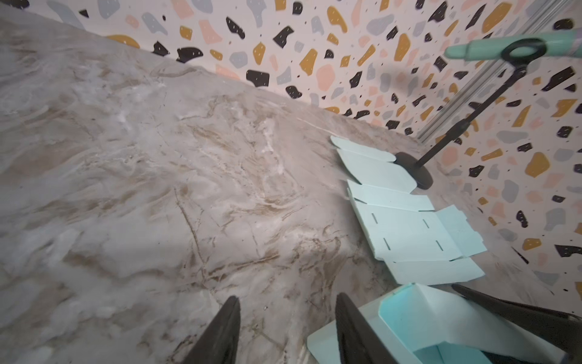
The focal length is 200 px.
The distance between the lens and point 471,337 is fourteen centimetres.
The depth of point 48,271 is fifteen centimetres.
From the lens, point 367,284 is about twenty-six centimetres away.
